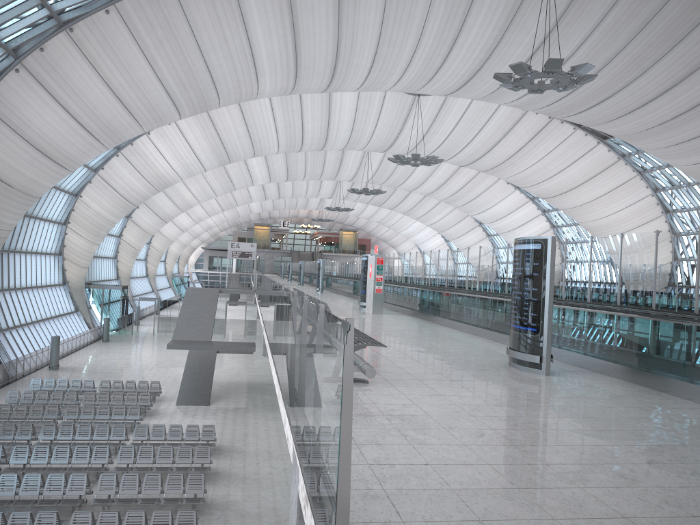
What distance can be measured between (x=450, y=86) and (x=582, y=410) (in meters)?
30.4

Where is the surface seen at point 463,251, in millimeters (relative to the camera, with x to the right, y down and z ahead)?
(3565, -355, 19105)

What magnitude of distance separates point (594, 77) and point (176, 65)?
17708mm

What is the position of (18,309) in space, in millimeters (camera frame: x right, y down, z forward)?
(-19569, 2761, 35744)

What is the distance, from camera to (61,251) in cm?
4457

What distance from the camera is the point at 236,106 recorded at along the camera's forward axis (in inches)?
1678

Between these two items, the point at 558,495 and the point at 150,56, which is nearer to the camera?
the point at 558,495

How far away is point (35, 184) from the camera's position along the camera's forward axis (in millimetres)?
29110

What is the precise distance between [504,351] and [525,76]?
1629 centimetres

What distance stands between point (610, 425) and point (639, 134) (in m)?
35.6

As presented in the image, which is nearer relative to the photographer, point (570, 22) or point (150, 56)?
point (150, 56)

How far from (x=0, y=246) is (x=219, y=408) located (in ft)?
46.6

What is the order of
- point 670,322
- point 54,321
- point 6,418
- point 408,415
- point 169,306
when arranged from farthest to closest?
1. point 169,306
2. point 54,321
3. point 6,418
4. point 670,322
5. point 408,415

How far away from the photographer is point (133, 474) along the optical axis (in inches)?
602

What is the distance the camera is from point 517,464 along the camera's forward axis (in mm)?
4151

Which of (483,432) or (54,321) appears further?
(54,321)

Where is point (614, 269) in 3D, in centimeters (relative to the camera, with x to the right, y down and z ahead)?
(486, 13, 1116)

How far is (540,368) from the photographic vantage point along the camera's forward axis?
8.20 m

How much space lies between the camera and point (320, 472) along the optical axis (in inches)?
117

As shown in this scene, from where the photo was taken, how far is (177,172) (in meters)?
47.1

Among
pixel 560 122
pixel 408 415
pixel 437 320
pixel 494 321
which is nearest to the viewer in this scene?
pixel 408 415

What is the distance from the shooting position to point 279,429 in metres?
23.5

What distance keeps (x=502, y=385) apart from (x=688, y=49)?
93.3 feet
